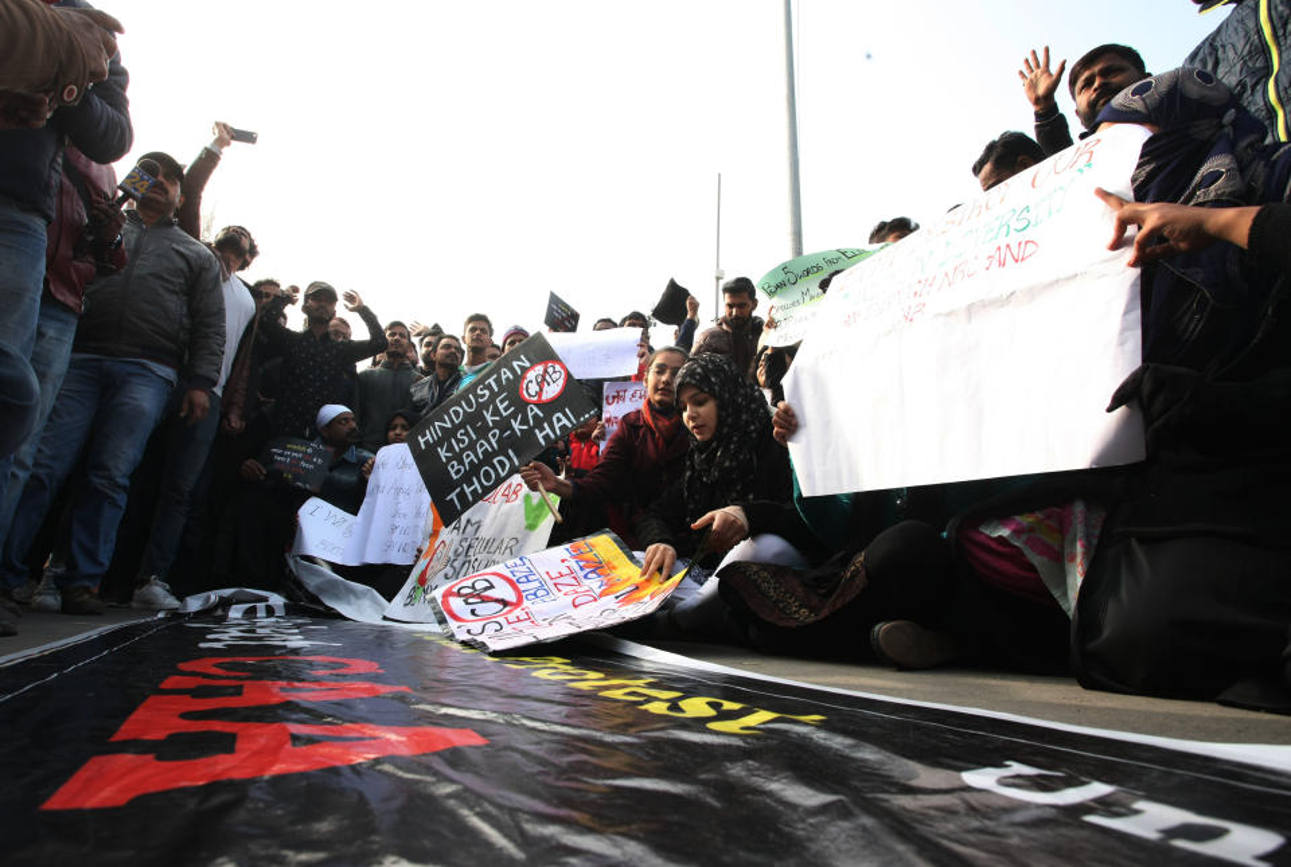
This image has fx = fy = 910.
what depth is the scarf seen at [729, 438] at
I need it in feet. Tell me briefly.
The scarf seen at [729, 438] appears at a camera distance of 8.4 feet.
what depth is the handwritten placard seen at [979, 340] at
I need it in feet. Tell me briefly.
The handwritten placard seen at [979, 340] appears at a camera distance of 6.1 feet.
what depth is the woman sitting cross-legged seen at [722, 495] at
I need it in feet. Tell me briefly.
The woman sitting cross-legged seen at [722, 495] appears at a camera distance of 8.3 feet.
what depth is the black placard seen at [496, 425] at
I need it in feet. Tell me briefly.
The black placard seen at [496, 425] appears at a camera distance of 10.0 feet.
